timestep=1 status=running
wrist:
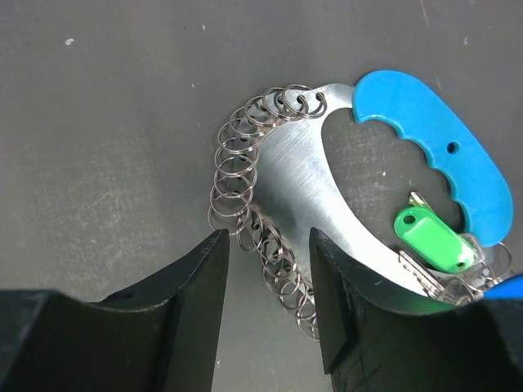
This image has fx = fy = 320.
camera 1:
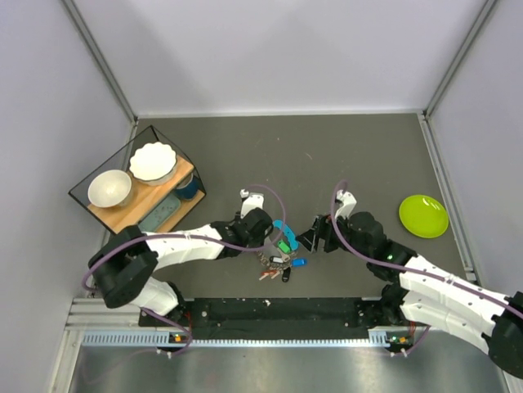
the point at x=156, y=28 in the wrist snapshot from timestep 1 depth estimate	151 mm.
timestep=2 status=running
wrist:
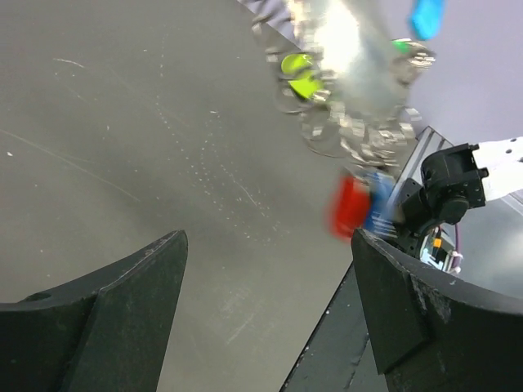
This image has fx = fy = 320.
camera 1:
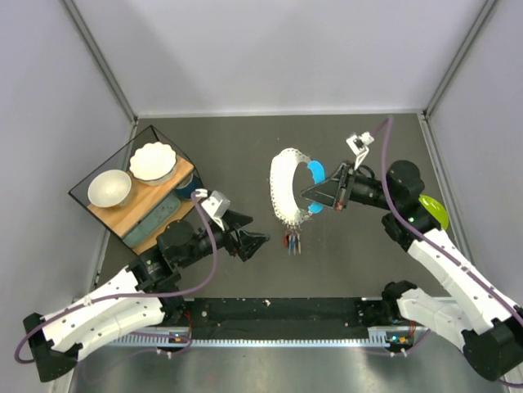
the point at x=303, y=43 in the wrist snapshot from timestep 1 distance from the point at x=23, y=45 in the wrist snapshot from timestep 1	132 mm.
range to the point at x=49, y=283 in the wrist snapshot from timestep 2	310 mm.
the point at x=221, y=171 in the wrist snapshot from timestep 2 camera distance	457 mm.
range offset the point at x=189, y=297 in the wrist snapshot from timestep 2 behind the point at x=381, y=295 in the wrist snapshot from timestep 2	242 mm.
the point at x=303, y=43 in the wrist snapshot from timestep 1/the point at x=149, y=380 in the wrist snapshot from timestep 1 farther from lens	The point at x=303, y=43 in the wrist snapshot from timestep 1.
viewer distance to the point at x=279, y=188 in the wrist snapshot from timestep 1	168 mm.
